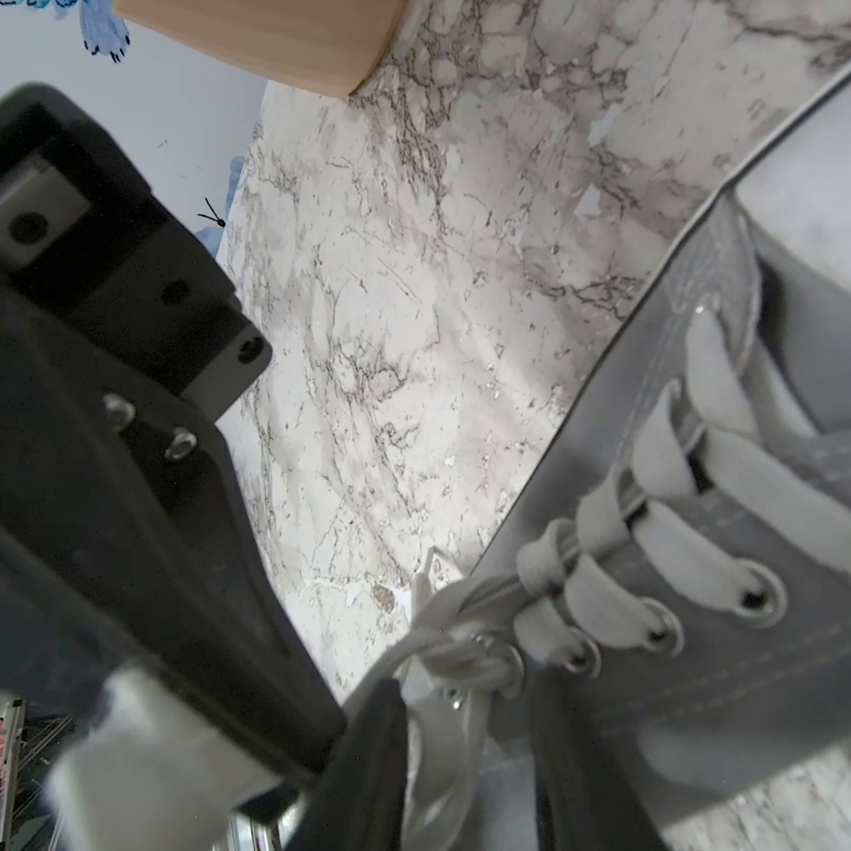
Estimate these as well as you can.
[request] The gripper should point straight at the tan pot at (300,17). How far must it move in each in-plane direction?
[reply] Left 8.2 cm and up 13.9 cm
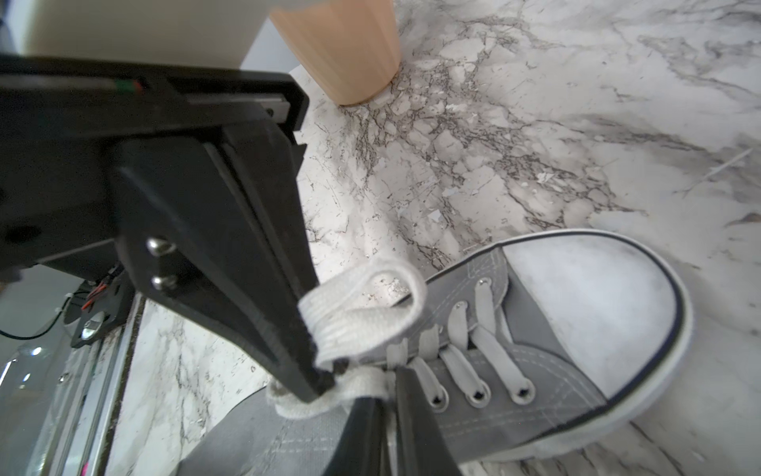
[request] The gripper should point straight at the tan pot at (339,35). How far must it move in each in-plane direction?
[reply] Left 4.6 cm and up 13.7 cm
